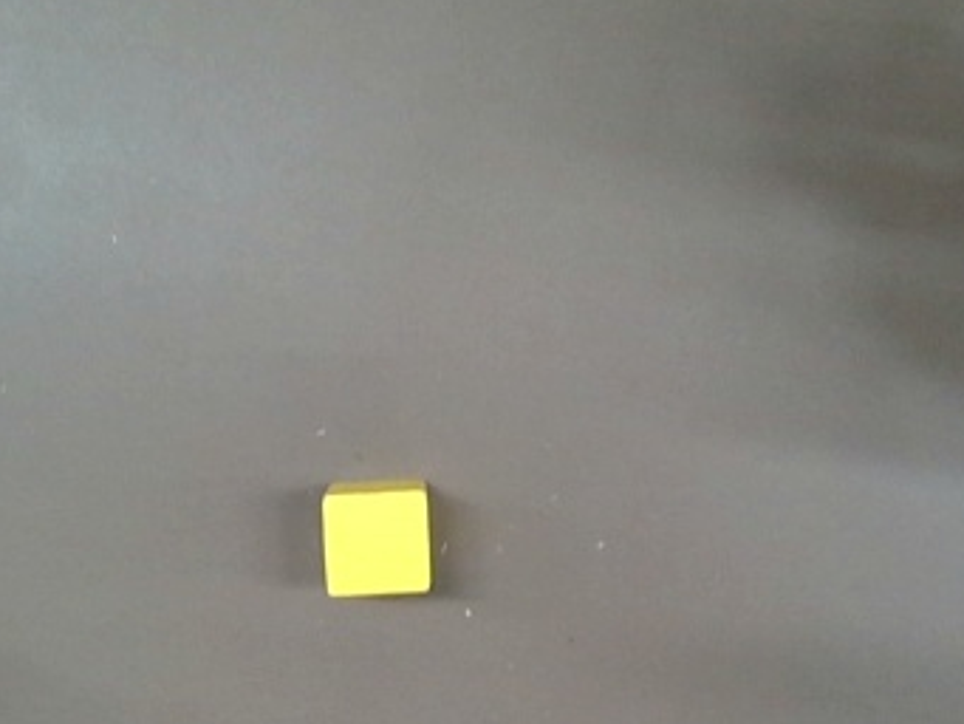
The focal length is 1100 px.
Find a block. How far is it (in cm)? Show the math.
Pixel: (380, 538)
Endpoints: (374, 483), (380, 598)
Apparent size = sqrt((380 - 374)^2 + (598 - 483)^2) = 115 px
Actual size ≈ 5.6 cm
Depth = focal length * actual size / apparent size = 1100 * 5.6 / 115 = 53.6 cm
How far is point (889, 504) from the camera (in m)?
0.57
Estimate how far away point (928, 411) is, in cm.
56.0
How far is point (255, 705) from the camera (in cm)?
58.3
